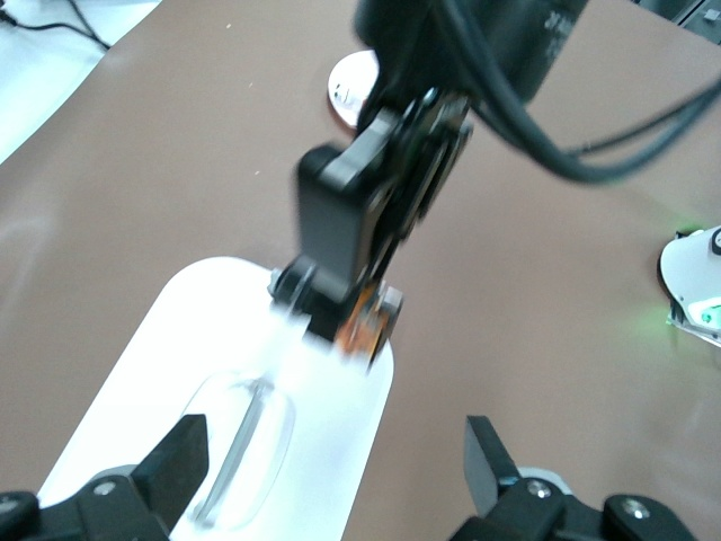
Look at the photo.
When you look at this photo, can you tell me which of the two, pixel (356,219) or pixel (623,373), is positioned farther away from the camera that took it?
The more distant is pixel (623,373).
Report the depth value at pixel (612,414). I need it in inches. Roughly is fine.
It's about 25 inches away.
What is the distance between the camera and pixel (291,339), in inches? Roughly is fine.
I'd say 16 inches.
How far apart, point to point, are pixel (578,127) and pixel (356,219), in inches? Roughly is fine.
The distance is about 31 inches.
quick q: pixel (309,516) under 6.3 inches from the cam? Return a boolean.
False
